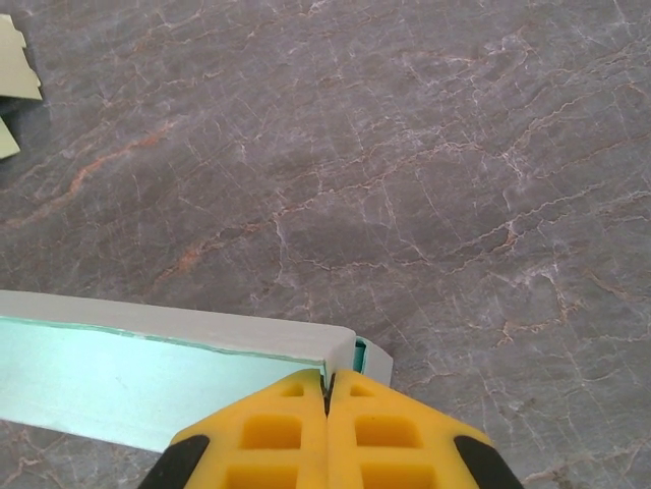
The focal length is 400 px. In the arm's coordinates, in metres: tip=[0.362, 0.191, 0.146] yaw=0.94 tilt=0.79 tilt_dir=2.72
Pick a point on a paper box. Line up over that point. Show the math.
Paper box: pixel (154, 377)
Going straight down, the gripper lands at: (379, 380)
Error right in the image ≈ -0.061 m
Error up in the image ≈ 0.002 m
Image right, in the arm's axes = (cos(yaw), sin(yaw)) = (cos(0.94), sin(0.94)) = (0.590, 0.808)
Image up, in the arm's axes = (-sin(yaw), cos(yaw)) = (-0.808, 0.590)
Move = error right * image right + error up * image up = -0.061 * (0.590, 0.808) + 0.002 * (-0.808, 0.590) = (-0.038, -0.048) m
New position = tip + move = (0.362, 0.191) + (-0.038, -0.048) = (0.324, 0.143) m
Distance to move = sqrt((-0.038)^2 + (-0.048)^2) = 0.061 m
Lined up to begin with (within 0.02 m)? 0.061 >= 0.02, so no
